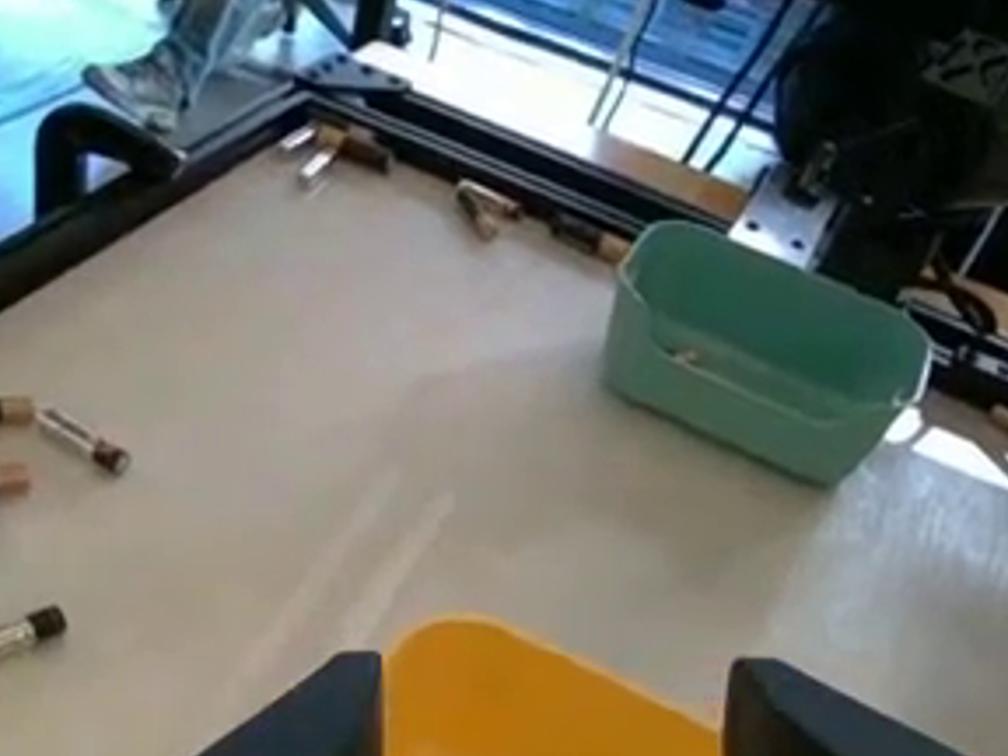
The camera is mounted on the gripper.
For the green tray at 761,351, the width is 14.7 cm.
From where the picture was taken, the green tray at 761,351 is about 62.9 cm away.
